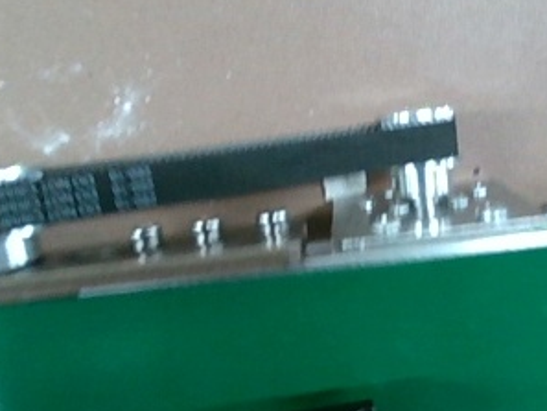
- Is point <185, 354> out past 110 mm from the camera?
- yes
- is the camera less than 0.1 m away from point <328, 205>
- no
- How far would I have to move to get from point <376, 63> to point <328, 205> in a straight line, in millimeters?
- roughly 44 mm
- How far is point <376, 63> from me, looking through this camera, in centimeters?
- Depth: 21.3 cm.
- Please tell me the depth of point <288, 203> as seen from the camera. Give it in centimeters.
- About 21.5 cm.
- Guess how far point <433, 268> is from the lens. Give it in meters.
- The depth is 0.154 m.
